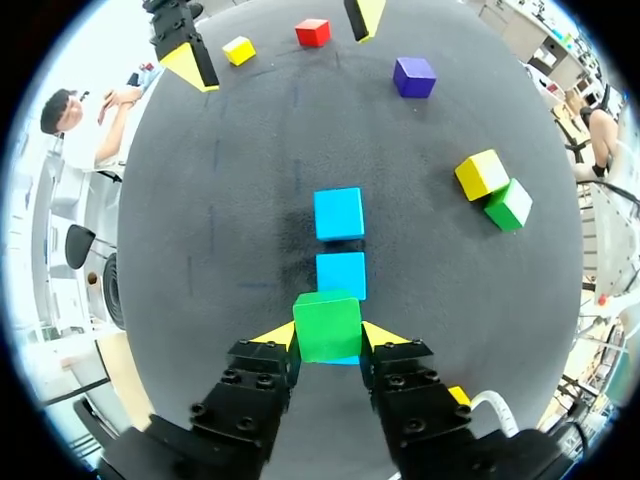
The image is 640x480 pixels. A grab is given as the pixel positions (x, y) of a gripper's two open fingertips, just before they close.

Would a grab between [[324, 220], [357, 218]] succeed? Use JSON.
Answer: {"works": false, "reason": "too_narrow"}

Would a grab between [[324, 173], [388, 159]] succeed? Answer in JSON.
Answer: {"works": false, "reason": "misses"}

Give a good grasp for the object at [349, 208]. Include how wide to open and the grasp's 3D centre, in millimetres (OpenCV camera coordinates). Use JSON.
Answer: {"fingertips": [[305, 221], [376, 217]], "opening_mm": 52, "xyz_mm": [8, -18, 152]}

